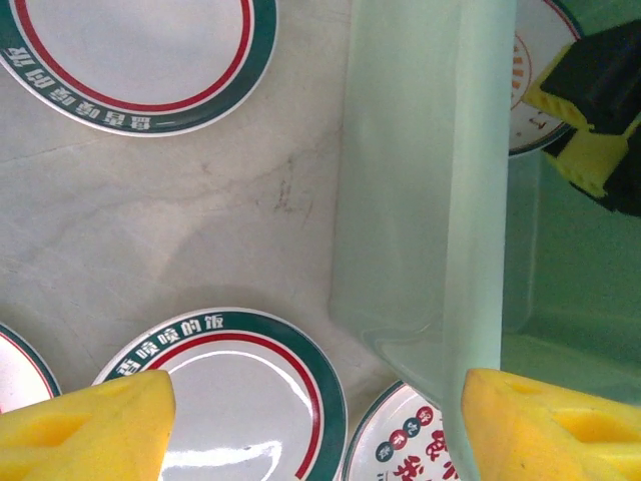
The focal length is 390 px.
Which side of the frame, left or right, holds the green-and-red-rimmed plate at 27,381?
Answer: left
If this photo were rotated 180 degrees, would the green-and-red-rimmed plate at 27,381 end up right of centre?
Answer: yes
